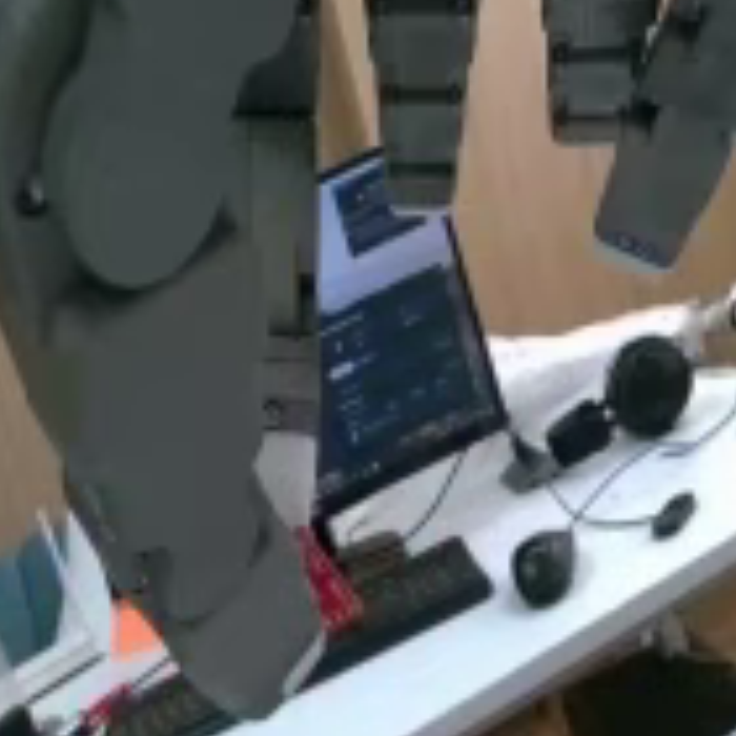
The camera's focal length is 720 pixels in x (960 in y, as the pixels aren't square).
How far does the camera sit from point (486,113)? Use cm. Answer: In camera coordinates, point (486,113) has a depth of 271 centimeters.
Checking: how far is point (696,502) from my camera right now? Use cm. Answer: Point (696,502) lies at roughly 74 centimeters from the camera.
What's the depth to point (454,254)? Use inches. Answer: From the lens, point (454,254) is about 39 inches away.
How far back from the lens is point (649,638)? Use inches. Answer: The range from the camera to point (649,638) is 43 inches.
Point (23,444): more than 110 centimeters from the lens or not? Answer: yes
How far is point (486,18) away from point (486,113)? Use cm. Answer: Point (486,18) and point (486,113) sit about 26 centimeters from each other.
